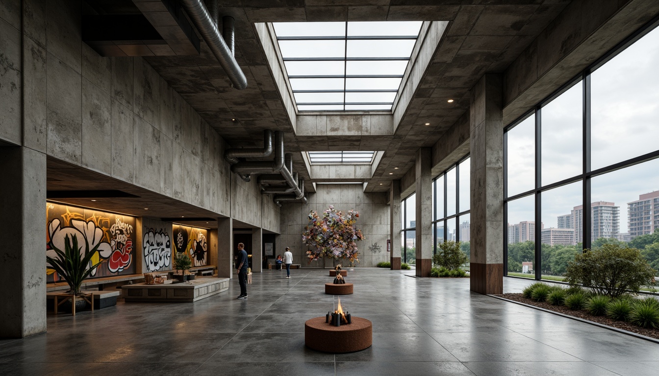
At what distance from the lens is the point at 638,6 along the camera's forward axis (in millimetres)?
7664

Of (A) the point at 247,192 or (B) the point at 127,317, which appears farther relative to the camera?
(A) the point at 247,192

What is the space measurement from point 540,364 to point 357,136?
47.6 ft

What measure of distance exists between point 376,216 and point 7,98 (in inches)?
1287

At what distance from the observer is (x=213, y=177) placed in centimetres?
1653

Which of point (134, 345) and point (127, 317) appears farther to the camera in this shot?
point (127, 317)

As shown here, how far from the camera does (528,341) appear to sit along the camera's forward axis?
6.27 m

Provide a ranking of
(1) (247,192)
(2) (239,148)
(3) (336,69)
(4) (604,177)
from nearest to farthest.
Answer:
(4) (604,177), (3) (336,69), (2) (239,148), (1) (247,192)

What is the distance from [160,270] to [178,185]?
1027 cm

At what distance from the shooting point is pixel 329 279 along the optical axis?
20953 millimetres

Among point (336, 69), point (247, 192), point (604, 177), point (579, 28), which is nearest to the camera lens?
point (579, 28)

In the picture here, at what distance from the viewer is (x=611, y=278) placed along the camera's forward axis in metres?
8.66

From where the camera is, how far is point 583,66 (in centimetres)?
1045

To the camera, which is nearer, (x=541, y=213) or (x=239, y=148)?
(x=541, y=213)

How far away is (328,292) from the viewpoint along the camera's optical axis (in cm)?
1312

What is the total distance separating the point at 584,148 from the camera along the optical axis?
11.8 metres

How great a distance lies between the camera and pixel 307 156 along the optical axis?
26.6m

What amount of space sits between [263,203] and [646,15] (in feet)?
77.9

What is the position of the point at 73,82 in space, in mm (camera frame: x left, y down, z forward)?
(4863, -2006, 7668)

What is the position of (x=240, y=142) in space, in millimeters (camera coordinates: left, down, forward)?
(4303, -2193, 19531)

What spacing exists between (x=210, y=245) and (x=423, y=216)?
1725cm

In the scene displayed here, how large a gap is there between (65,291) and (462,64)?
1354 centimetres

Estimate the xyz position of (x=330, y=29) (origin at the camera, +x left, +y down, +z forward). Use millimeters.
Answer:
(-22, -4850, 12352)
